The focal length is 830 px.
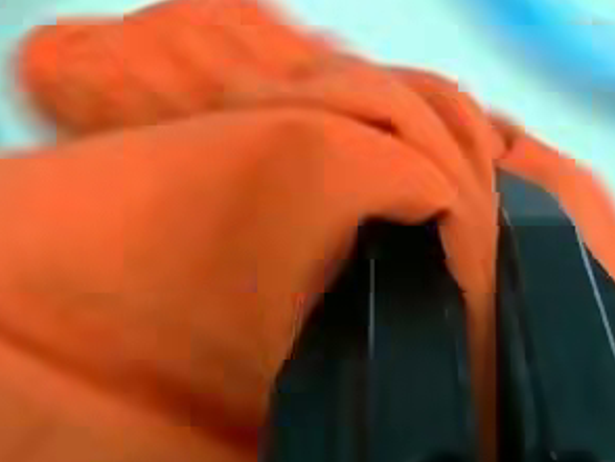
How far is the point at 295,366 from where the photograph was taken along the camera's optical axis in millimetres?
66

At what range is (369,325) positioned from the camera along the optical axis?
0.067 m

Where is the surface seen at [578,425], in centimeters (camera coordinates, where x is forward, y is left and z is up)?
(6.0, -1.9, -1.4)

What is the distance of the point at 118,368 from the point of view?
0.096 metres

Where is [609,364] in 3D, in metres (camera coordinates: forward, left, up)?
(0.064, -0.023, -0.010)

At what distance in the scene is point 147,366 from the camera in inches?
3.66

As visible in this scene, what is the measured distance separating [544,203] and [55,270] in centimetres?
5.6

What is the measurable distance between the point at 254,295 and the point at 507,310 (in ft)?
0.085

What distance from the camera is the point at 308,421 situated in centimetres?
6.3

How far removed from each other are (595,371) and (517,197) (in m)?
0.017

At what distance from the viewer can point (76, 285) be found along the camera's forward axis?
0.097m

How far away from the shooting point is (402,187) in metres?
0.070

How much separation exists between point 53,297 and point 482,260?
0.171 ft

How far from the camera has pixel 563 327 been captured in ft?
0.214

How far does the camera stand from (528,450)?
0.061 m

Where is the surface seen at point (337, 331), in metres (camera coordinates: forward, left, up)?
(0.067, -0.003, -0.008)
